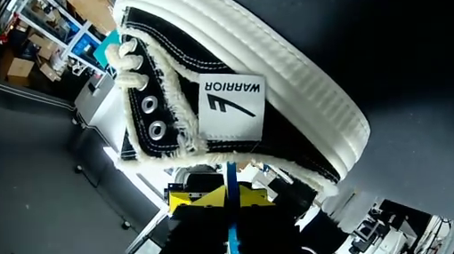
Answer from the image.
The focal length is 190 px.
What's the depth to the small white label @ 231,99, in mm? Roughly 97 mm.
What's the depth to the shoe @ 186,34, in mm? Roughly 102 mm.
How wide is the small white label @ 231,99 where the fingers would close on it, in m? About 0.034 m across.
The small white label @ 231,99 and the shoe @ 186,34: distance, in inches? approx 1.9 in
